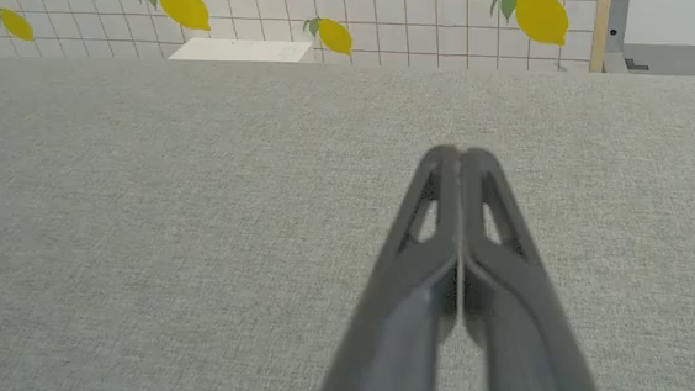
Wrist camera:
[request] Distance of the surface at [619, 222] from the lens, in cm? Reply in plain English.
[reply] In this image, the depth of the surface at [619, 222] is roughly 28.6 centimeters.
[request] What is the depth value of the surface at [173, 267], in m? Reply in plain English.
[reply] The distance between the lens and the surface at [173, 267] is 0.299 meters.
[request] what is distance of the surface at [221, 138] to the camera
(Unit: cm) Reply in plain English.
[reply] From the viewpoint of this photo, the surface at [221, 138] is 38.2 centimeters away.
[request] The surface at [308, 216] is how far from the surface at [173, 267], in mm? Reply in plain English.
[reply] distance from the surface at [173, 267] to the surface at [308, 216] is roughly 65 millimeters
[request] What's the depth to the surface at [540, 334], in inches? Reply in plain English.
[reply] The distance from the camera to the surface at [540, 334] is 2.8 inches.
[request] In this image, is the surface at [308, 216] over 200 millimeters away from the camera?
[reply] yes
